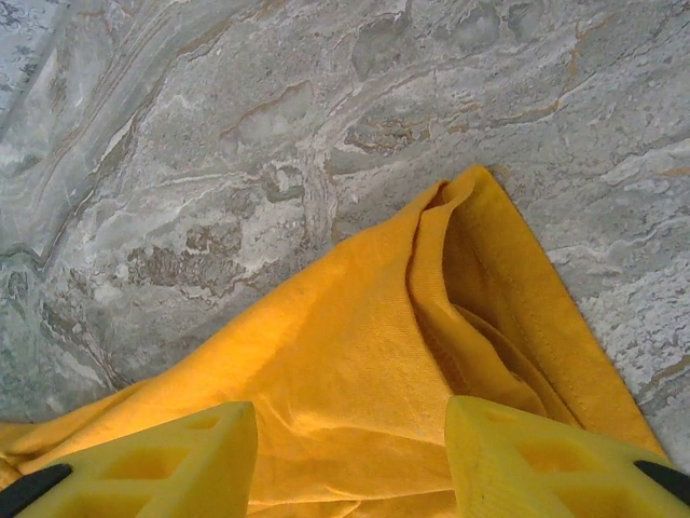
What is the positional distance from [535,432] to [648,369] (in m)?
0.10

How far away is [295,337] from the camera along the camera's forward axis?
20.3 centimetres

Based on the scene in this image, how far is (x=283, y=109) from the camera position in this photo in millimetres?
212

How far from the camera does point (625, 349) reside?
142 millimetres

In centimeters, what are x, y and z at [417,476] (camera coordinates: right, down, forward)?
(2.8, 8.5, 16.5)

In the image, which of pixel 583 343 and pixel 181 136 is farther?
pixel 181 136

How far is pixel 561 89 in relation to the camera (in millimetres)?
145

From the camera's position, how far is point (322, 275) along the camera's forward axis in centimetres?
18.0

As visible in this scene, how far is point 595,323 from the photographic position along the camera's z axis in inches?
5.74

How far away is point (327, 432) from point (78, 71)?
1.053 feet

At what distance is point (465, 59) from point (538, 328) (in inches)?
4.15

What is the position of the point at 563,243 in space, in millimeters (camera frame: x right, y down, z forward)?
(77, -6, 149)

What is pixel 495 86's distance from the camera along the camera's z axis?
15.7cm

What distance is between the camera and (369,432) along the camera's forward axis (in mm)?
178

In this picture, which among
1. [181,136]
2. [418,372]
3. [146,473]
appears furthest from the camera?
[181,136]

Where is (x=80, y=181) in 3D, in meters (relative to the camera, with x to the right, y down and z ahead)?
(-0.210, -0.061, 0.329)

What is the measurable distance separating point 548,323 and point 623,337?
0.02m

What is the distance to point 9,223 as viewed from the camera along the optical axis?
412mm

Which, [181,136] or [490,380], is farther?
[181,136]

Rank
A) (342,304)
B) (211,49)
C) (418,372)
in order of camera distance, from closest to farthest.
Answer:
1. (418,372)
2. (342,304)
3. (211,49)

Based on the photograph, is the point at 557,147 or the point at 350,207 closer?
the point at 557,147

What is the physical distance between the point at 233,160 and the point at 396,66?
105 millimetres
